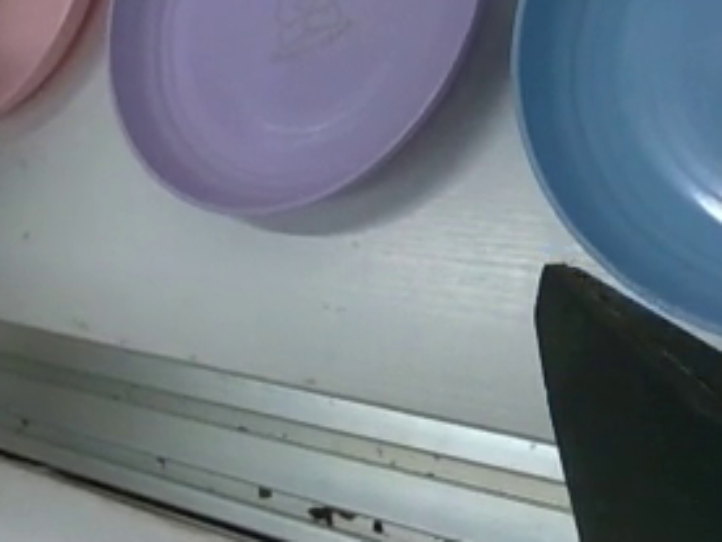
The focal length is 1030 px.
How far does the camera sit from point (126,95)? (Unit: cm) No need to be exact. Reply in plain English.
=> Looks like 48cm.
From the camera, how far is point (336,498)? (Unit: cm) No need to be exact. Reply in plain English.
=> Approximately 42cm.
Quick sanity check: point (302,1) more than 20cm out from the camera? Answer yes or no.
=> yes
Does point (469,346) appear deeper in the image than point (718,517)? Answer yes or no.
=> yes
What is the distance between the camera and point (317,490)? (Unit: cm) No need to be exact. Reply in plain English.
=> 42cm, roughly.
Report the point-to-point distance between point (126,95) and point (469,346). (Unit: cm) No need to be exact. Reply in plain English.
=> Somewhere around 21cm.
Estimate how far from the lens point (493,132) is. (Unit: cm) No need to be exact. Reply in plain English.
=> 39cm or so.
